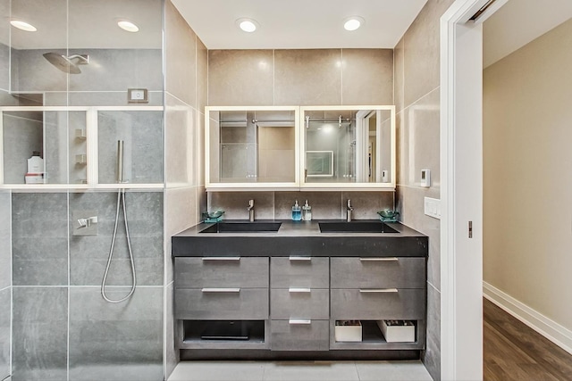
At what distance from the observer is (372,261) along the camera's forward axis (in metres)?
1.72

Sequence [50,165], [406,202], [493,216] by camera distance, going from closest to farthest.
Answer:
[50,165] → [406,202] → [493,216]

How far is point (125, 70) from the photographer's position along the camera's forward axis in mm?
1622

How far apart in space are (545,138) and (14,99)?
12.3ft

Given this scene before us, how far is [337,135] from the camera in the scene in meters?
2.20

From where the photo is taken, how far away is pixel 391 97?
2.30m

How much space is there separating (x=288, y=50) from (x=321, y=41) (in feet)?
0.99

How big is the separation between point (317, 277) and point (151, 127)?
1430 mm

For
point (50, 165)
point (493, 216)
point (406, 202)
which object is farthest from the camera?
point (493, 216)

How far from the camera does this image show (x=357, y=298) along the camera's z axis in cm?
172

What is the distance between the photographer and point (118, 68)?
1.62 m

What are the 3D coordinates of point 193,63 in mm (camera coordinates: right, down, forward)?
(-717, -984, 2043)

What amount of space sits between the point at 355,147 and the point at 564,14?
1708mm

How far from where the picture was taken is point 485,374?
1.70 m

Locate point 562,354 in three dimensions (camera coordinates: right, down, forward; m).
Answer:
(1.98, 1.18, 1.89)

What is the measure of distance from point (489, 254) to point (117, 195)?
345cm

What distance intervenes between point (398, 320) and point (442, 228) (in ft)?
2.59

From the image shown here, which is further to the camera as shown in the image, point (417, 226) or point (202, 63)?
point (202, 63)

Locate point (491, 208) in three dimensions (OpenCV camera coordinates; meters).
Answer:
(2.12, 0.19, 2.73)

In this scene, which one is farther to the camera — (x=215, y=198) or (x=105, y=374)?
(x=215, y=198)

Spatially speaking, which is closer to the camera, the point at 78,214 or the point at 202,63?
the point at 78,214

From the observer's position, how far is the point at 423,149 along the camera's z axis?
176cm

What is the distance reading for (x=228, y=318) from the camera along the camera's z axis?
1.74m
